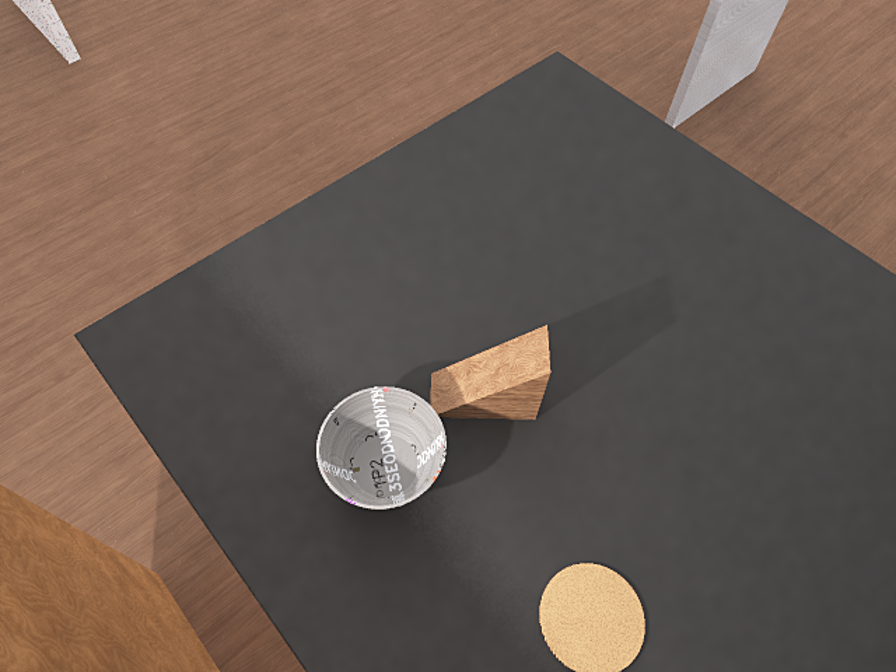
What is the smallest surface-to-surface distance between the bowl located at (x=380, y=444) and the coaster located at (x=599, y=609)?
151 mm.

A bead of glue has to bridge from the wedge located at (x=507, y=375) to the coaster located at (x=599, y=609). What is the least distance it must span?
161 mm.

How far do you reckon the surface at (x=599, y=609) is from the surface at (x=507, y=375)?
243 mm.

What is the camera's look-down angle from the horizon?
59 degrees.

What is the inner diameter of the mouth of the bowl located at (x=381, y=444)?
124 mm.

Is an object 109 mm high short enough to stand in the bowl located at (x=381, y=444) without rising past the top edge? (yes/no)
No.

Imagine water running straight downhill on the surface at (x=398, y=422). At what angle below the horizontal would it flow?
62 degrees.

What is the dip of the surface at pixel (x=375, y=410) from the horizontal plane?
64 degrees.

